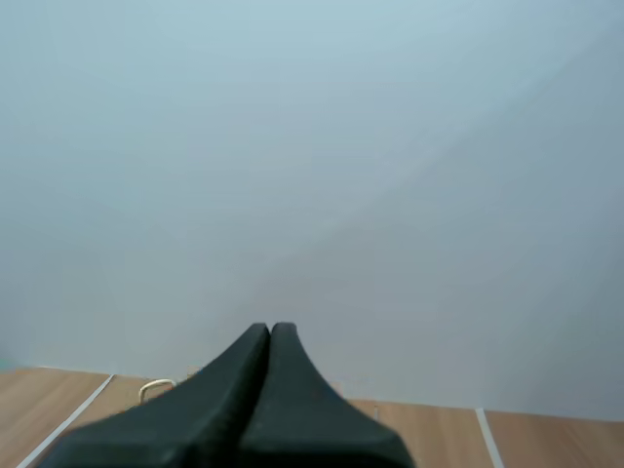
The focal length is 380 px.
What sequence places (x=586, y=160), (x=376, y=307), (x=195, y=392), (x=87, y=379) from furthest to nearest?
(x=87, y=379) > (x=376, y=307) > (x=586, y=160) > (x=195, y=392)

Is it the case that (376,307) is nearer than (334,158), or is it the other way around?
(334,158)

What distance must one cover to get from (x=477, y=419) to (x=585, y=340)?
18.7 cm

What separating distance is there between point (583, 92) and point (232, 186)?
440 millimetres

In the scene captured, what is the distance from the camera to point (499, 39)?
0.41m

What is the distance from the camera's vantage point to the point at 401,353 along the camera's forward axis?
22.72 inches

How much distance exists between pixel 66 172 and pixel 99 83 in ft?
0.49

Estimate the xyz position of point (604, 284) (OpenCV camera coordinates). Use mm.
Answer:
(381, 61, 490)

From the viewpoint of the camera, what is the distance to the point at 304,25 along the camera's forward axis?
447 millimetres

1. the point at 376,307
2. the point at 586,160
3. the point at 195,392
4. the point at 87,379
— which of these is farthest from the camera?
the point at 87,379

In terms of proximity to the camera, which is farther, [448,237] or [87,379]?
[87,379]

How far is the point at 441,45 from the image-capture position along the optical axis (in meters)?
0.43

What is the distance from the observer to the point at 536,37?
1.343ft

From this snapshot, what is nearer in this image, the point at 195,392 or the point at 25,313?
the point at 195,392

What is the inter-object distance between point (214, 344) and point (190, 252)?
16.8 centimetres

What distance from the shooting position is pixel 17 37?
1.645ft

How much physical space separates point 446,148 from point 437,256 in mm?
145

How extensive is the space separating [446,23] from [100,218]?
0.55 metres

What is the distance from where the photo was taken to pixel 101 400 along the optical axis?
0.60 meters

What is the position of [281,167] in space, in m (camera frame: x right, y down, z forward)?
(-0.044, -0.095, 0.508)

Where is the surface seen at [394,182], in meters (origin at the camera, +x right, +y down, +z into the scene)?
(0.104, -0.071, 0.491)

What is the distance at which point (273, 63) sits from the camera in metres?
0.46

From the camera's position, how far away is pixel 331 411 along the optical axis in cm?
6.4
